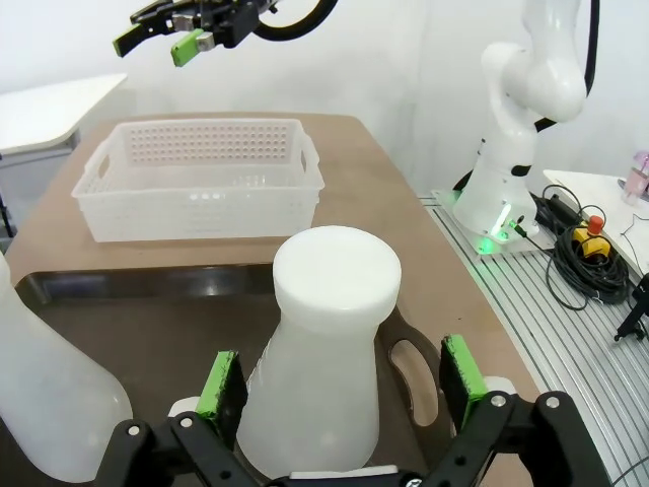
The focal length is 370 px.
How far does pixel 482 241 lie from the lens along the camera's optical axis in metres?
0.766

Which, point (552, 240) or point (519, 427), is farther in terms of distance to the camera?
point (552, 240)

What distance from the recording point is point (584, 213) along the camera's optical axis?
869mm

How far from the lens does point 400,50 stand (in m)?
1.541

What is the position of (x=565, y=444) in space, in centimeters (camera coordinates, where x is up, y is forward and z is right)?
(-5.0, 6.9, 6.1)

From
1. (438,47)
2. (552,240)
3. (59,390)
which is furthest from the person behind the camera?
(438,47)

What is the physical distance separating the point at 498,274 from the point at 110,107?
135.0 centimetres

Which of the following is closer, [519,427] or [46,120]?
[519,427]

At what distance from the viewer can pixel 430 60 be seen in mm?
1589

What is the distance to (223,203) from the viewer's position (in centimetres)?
38.3

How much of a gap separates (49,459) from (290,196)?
0.341 metres

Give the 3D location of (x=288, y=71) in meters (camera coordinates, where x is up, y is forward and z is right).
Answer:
(0.734, 1.405, -0.146)

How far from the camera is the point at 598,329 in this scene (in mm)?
595

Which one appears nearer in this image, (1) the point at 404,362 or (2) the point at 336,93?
(1) the point at 404,362

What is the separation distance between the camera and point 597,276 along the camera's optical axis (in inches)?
26.88

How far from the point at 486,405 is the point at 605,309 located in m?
0.814

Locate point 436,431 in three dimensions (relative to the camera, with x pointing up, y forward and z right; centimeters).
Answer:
(-14.4, 25.6, 8.9)

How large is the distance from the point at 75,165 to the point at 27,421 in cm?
48.4

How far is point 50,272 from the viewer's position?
0.962 ft

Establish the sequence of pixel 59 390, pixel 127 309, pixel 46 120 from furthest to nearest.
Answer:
pixel 46 120 > pixel 127 309 > pixel 59 390

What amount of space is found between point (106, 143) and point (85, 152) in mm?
158

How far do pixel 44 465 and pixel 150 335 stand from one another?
0.501ft

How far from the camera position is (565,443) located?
0.069 m
